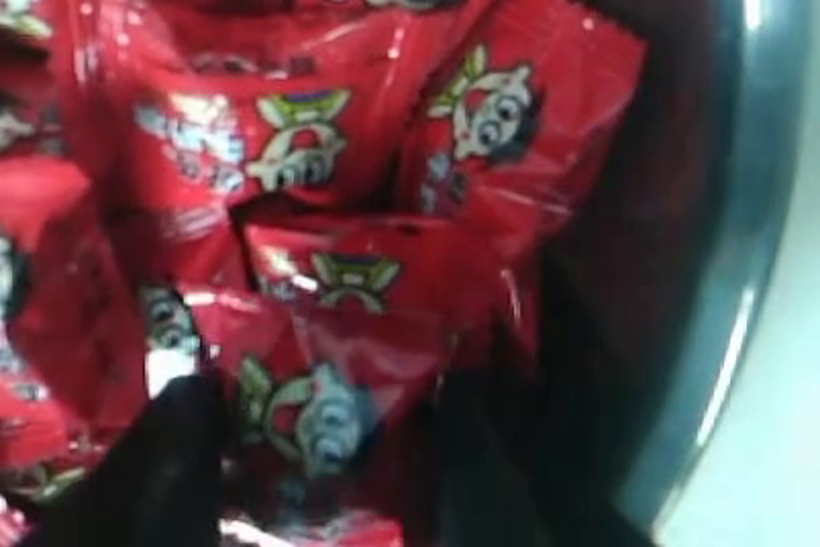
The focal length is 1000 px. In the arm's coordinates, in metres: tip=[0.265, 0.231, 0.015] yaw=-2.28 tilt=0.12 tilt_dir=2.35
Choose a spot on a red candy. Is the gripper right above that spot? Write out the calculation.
Red candy: pixel (508, 143)
Where the gripper would land: (331, 444)
Gap right in the image ≈ 0.019 m
Gap up in the image ≈ 0.036 m
Image right, in the arm's axes = (cos(yaw), sin(yaw)) = (cos(-2.28), sin(-2.28)) = (-0.651, -0.759)
Image up, in the arm's axes = (-sin(yaw), cos(yaw)) = (0.759, -0.651)
Move = gap right × image right + gap up × image up = 0.019 × (-0.651, -0.759) + 0.036 × (0.759, -0.651) = (0.015, -0.038) m
Goal = tip + move = (0.265, 0.231) + (0.015, -0.038) = (0.280, 0.193) m
Length of the move = √(0.015² + (-0.038)²) = 0.041 m
Lined up (within 0.02 m)? 0.041 ≥ 0.02, so no
